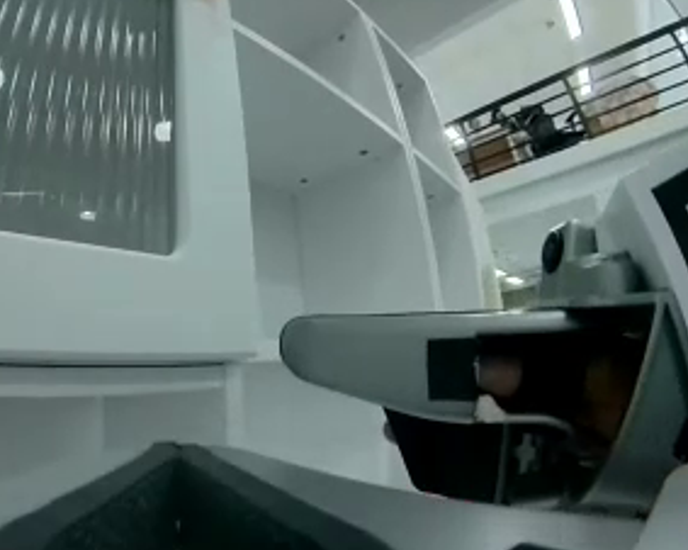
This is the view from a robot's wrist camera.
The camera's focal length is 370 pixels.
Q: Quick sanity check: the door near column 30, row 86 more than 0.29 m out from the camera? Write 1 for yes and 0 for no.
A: 0
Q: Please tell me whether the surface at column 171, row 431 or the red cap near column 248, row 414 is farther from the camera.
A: not found
